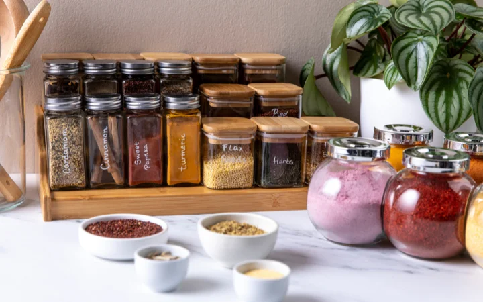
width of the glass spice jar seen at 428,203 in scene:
0.080 m
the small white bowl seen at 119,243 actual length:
0.087 m
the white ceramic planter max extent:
0.151 m
